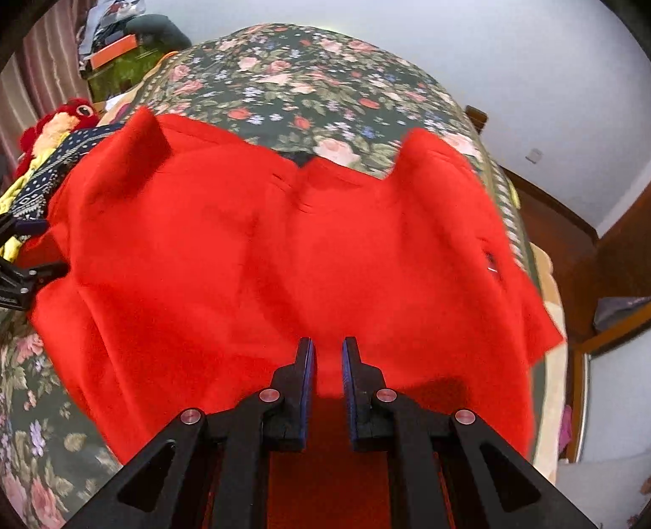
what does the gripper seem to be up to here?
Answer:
handling or folding clothes on a bed
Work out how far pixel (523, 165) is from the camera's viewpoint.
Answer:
Around 112.7 cm.
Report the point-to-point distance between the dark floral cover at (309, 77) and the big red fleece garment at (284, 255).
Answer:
Around 29.2 cm.
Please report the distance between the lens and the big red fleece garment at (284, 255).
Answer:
Around 13.3 cm.
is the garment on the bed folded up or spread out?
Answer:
it's spread out across the bed.
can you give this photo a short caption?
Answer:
red garment on a floral bedspread
